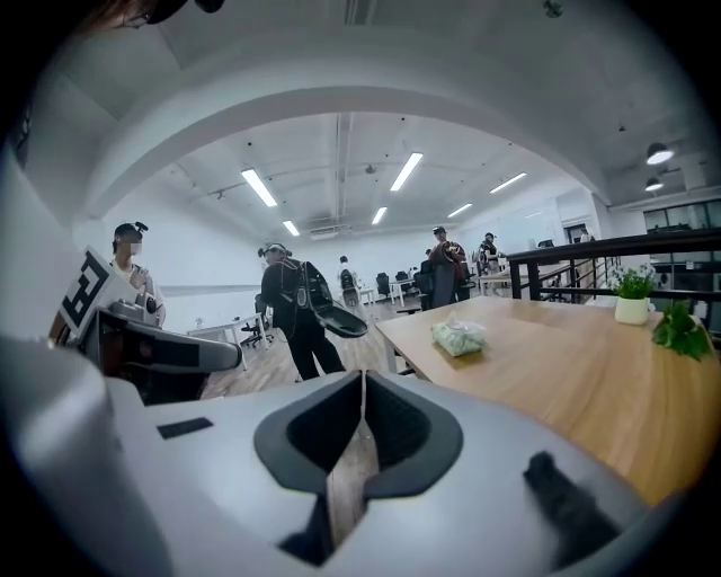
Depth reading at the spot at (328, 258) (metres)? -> 5.46 m.
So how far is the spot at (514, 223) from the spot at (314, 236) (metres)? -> 6.44 m.
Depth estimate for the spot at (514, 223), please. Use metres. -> 4.09 m.
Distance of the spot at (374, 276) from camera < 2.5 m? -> No.
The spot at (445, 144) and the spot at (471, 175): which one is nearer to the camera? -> The spot at (445, 144).
